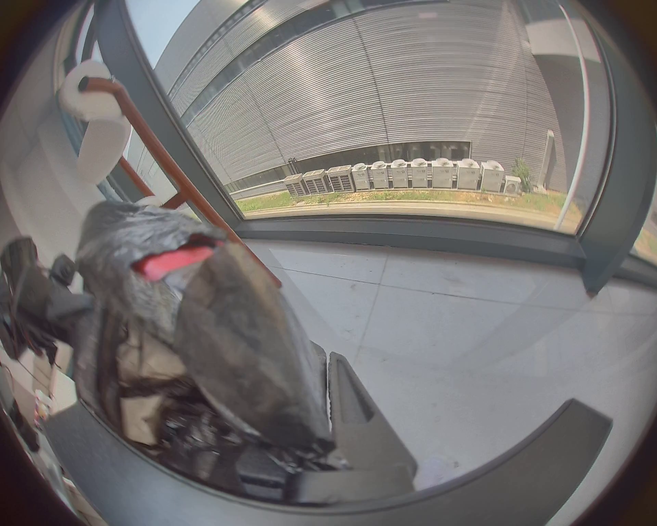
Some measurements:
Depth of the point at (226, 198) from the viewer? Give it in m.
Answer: 0.796 m
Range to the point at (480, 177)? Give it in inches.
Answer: 12.8 in
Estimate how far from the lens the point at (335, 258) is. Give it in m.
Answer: 0.576 m
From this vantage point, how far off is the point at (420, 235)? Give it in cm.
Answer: 44.9 cm
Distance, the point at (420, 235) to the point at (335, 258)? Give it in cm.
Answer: 26.6 cm
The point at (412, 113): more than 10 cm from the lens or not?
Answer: yes
